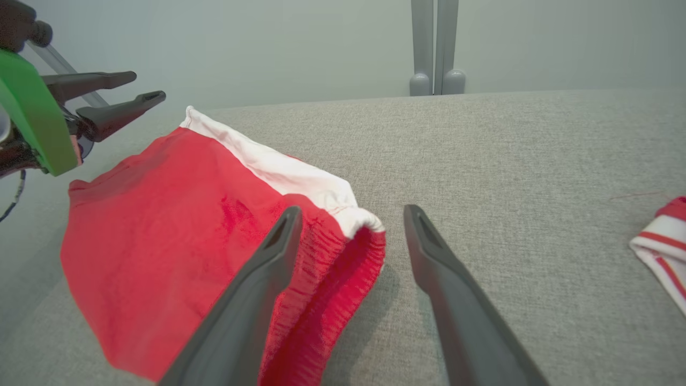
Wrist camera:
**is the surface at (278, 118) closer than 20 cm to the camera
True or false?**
false

